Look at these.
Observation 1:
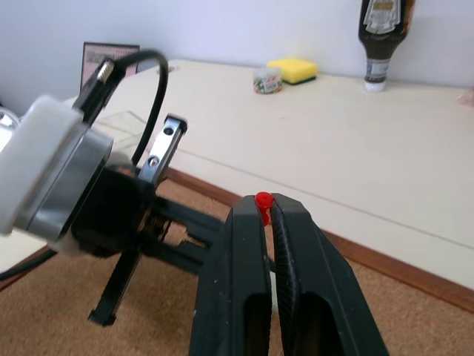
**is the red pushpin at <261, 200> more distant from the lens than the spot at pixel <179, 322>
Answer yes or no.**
No

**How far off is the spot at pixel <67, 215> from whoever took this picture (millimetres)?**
Approximately 101 millimeters

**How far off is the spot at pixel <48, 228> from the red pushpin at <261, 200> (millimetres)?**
Approximately 74 millimeters

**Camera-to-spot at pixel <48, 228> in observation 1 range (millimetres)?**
Approximately 99 millimeters

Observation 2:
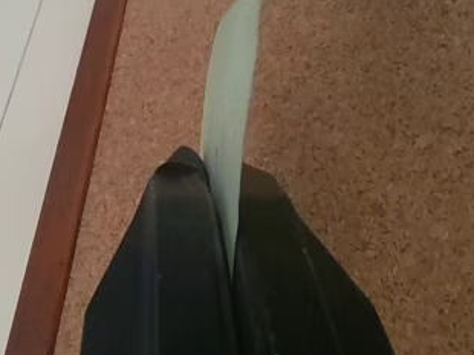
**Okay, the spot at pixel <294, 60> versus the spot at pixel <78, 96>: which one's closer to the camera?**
The spot at pixel <294, 60>

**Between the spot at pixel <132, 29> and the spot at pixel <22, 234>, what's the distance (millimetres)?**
Approximately 93 millimeters

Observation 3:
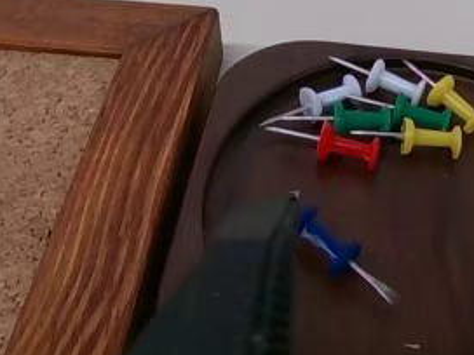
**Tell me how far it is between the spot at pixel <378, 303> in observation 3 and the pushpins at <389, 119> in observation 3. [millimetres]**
Approximately 42 millimeters

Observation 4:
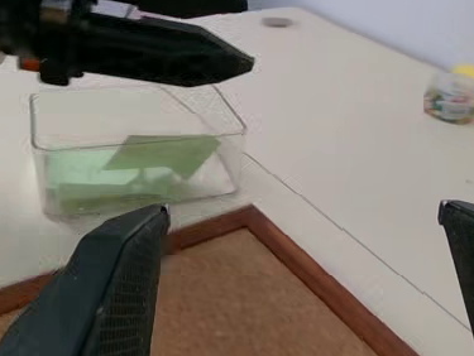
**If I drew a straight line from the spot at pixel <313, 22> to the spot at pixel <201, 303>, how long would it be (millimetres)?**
Approximately 660 millimeters

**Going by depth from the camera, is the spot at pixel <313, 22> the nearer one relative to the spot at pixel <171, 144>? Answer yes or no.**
No

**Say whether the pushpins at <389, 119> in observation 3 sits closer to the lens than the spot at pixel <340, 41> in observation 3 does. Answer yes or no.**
Yes

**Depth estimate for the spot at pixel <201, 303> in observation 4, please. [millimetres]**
Approximately 271 millimeters

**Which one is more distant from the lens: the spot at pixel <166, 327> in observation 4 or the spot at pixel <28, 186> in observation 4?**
The spot at pixel <28, 186> in observation 4

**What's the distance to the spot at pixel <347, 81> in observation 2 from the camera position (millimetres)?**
Approximately 175 millimeters

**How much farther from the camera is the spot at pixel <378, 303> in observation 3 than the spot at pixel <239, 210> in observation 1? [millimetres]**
44 millimeters

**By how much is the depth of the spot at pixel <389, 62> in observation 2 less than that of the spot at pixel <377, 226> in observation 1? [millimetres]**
98 millimeters

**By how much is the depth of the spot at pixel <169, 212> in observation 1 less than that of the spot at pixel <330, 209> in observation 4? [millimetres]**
219 millimeters

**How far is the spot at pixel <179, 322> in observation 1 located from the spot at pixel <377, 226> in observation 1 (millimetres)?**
Approximately 193 millimeters

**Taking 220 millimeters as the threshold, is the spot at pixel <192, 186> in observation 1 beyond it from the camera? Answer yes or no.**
Yes

